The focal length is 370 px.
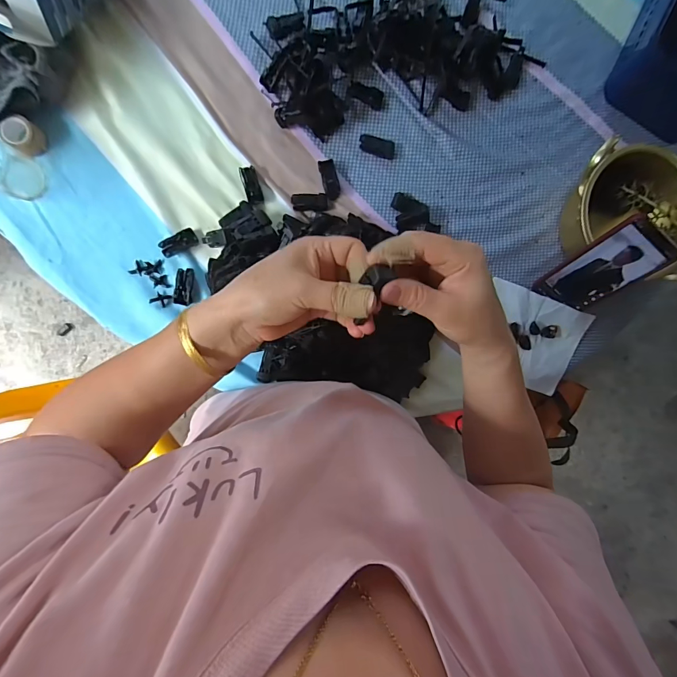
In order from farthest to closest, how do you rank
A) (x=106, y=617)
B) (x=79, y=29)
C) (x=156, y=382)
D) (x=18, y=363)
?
(x=18, y=363) > (x=79, y=29) > (x=156, y=382) > (x=106, y=617)

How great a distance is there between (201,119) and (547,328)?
56.1 centimetres

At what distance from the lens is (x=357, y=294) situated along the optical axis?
24.4cm

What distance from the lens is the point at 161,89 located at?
1.668ft

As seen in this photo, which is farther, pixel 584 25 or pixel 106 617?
pixel 584 25

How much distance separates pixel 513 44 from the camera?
51.3 cm

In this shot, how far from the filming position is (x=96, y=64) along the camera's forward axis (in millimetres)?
501

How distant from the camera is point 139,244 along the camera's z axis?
1.692 ft

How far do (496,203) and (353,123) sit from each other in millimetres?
230

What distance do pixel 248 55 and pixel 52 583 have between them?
1.903ft

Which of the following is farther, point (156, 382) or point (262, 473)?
point (156, 382)

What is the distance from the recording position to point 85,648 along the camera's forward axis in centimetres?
14.0

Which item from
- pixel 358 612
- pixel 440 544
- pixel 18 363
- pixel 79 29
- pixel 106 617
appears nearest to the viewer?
pixel 106 617

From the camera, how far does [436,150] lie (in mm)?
521

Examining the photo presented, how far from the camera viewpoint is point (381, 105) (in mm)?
518

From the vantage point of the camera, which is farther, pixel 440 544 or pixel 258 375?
pixel 258 375

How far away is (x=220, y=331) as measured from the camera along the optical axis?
267mm

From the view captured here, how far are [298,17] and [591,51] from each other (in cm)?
42.3

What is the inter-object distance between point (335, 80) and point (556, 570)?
0.586 meters

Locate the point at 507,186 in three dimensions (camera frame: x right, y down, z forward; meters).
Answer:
(0.250, -0.220, 0.530)

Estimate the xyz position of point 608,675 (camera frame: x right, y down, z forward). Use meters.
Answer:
(0.133, 0.166, 0.160)

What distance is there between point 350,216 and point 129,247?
0.293m

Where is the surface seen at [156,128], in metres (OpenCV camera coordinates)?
(-0.229, -0.267, 0.511)
